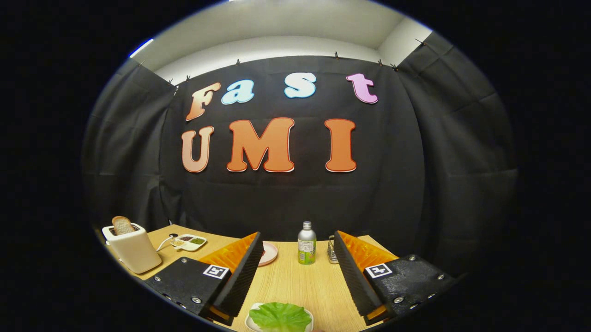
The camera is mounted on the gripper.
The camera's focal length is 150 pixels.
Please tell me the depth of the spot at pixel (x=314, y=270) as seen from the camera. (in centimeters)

about 39.8 centimeters

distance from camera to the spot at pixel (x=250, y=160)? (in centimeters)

about 78.3 centimeters

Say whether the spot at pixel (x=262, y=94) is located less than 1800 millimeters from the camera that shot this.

yes

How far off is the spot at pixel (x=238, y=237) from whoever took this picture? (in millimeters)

about 794 millimeters

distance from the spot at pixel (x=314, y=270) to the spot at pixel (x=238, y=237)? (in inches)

about 23.0 inches

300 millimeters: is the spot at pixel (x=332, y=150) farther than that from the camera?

yes

